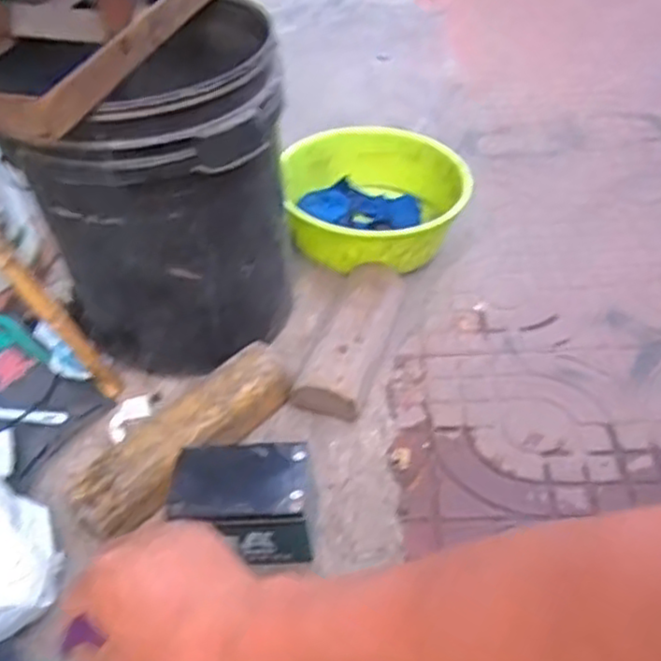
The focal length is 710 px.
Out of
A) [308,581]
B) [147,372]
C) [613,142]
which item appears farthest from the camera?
[613,142]

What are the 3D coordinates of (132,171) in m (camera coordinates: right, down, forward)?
(-0.217, -0.174, 0.794)

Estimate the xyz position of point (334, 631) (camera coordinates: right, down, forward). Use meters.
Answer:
(0.002, 0.148, 0.345)

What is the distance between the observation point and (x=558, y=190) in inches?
57.26

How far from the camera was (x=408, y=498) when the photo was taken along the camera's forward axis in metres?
0.897

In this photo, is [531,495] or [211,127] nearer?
[211,127]

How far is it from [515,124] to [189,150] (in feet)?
3.604

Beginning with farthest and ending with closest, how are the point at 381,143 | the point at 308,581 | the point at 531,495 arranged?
the point at 381,143 → the point at 531,495 → the point at 308,581

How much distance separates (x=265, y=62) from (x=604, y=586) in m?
0.713

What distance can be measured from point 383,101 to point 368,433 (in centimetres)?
101.6

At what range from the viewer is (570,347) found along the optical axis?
3.573 feet

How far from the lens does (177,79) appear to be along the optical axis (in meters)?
1.054

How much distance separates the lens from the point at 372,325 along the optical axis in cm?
104.4

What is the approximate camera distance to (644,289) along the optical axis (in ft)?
3.932

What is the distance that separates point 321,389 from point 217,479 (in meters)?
0.221

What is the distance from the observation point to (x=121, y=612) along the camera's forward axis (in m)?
0.396

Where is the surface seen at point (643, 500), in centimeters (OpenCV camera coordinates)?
(39.0, 21.2, 86.5)

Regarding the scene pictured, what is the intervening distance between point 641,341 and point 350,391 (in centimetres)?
48.3

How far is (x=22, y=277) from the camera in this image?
91.1cm

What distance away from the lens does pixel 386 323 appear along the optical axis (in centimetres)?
107.1

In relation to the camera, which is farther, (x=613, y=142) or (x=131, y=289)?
(x=613, y=142)

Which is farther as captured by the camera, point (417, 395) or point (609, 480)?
point (417, 395)

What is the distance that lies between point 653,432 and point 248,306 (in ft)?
1.901
